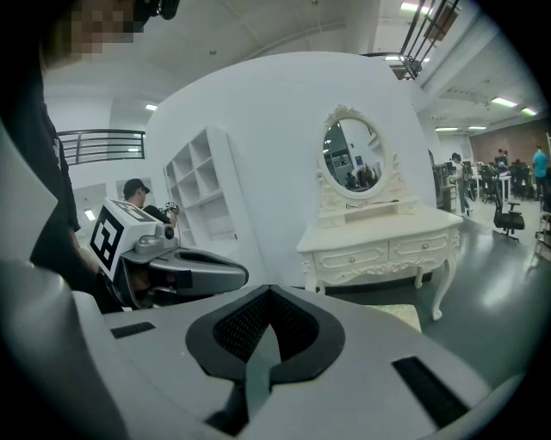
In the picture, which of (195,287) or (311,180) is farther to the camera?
(311,180)

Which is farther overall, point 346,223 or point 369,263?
point 346,223

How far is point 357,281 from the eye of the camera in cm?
102.1

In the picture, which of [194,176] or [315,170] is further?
[194,176]

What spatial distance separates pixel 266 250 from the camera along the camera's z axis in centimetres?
126.6

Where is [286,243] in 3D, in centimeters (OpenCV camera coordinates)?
(10.1, 21.8, 116.4)

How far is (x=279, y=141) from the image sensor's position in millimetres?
946

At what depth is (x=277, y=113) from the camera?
0.883 meters

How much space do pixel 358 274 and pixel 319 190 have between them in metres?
0.628

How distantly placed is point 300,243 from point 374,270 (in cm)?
44.2

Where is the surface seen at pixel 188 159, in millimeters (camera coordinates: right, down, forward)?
(-994, -691, 1248)

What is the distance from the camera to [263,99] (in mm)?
880

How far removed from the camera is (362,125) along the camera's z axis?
0.693 meters

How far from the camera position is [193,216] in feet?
4.413

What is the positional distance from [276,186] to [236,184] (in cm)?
37.8

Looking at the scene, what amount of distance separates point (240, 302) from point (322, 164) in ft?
3.224

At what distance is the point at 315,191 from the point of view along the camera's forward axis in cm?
95.2
